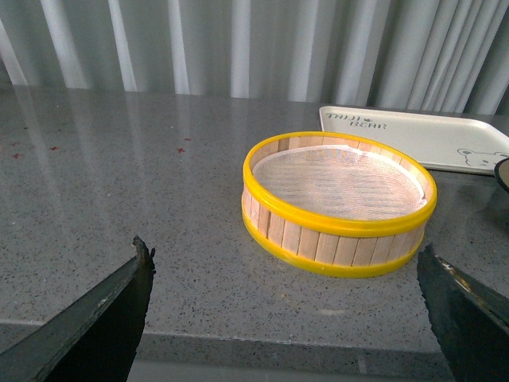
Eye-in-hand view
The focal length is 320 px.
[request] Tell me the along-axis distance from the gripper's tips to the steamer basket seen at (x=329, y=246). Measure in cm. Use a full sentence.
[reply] For the fingertips to be even with the steamer basket seen at (x=329, y=246), the arm must advance 15.4 cm.
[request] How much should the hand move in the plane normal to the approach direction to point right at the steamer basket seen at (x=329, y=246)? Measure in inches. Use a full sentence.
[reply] To line the gripper up with the steamer basket seen at (x=329, y=246) in its own frame, it should move 2.4 in right and 4.6 in down.
